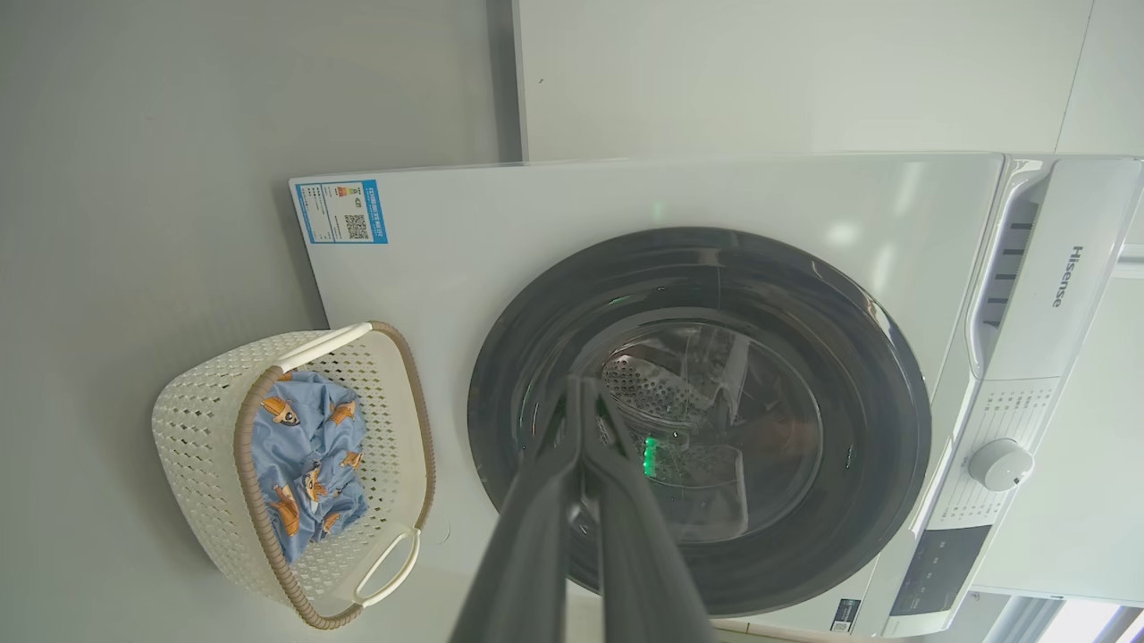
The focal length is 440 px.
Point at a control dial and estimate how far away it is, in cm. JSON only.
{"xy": [1000, 464], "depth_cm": 42.7}
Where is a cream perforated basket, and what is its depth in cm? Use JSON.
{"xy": [192, 447], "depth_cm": 35.0}
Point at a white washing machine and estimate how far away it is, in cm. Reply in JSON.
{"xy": [715, 192], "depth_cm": 38.5}
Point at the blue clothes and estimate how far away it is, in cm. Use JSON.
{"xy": [307, 447], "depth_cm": 45.3}
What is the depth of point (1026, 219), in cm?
35.1
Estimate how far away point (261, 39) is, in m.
0.46
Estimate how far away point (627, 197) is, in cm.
40.6
